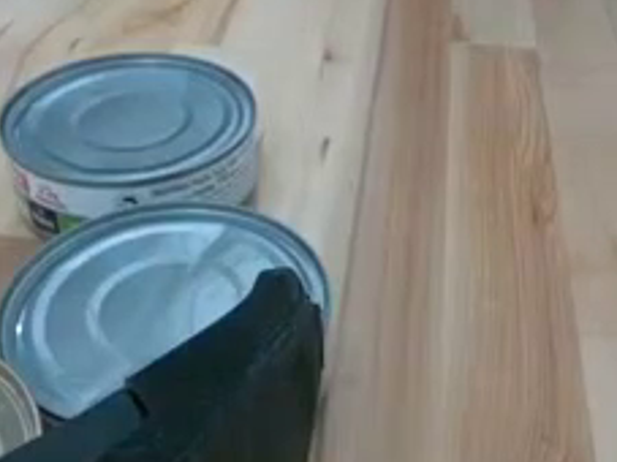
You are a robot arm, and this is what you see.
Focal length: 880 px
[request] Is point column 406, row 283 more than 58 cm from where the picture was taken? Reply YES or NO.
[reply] NO
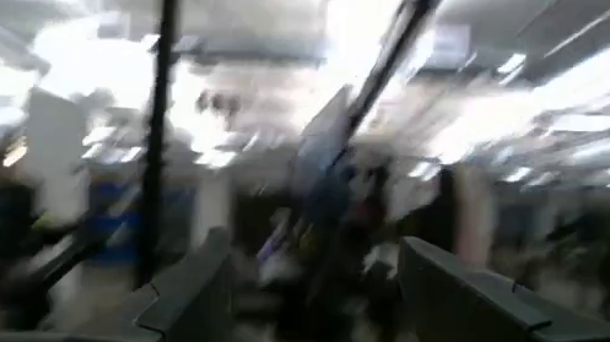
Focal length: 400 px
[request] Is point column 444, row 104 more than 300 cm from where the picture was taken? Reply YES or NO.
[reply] YES
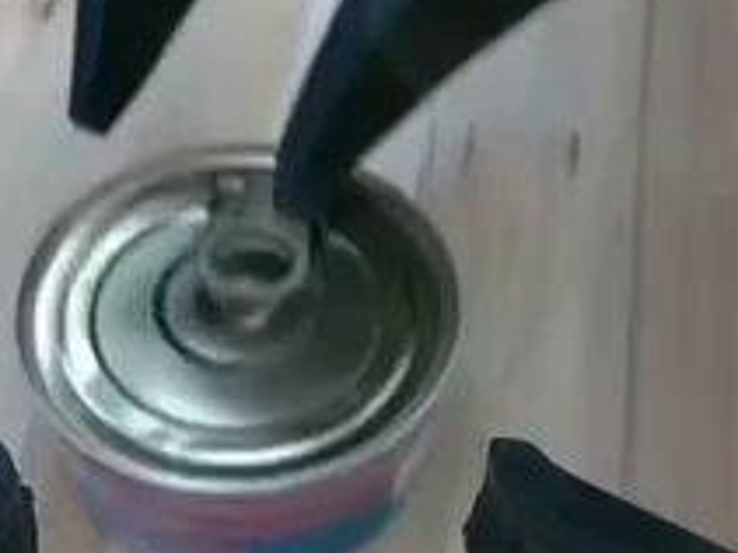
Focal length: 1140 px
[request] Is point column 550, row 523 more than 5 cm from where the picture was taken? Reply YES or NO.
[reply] YES
